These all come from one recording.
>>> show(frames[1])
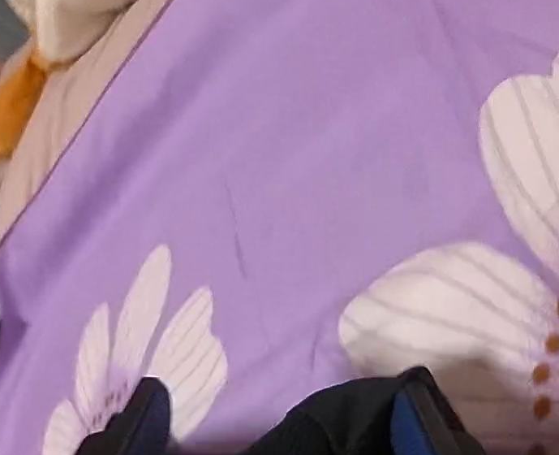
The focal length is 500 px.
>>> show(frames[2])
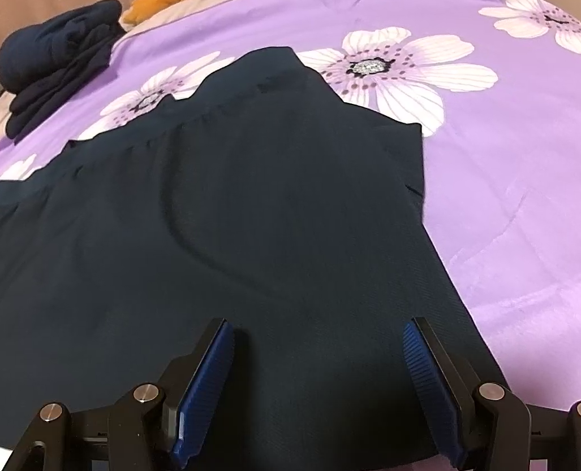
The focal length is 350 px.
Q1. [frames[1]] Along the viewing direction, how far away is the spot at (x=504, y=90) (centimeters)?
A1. 17.0 centimeters

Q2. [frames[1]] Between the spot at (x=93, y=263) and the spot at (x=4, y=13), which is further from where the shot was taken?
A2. The spot at (x=4, y=13)

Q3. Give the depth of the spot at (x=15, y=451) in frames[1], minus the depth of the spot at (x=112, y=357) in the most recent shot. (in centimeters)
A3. 25.5 centimeters

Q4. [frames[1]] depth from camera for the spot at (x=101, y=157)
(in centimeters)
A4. 37.5 centimeters

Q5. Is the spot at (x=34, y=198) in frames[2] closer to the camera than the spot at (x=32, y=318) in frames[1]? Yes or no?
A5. Yes

